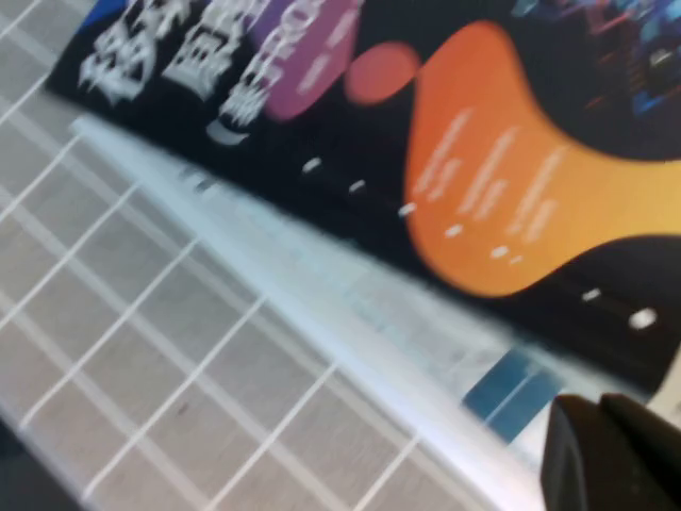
Locate the grid-cloth table and estimate the distance from the camera (metres).

(127, 341), 0.31 m

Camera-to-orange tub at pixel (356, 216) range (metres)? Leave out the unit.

can't see any orange tub

When you look at this picture and think about how far things are from the camera, which would you say is nearer, the spot at (541, 315) or the spot at (142, 256)?

spot at (541, 315)

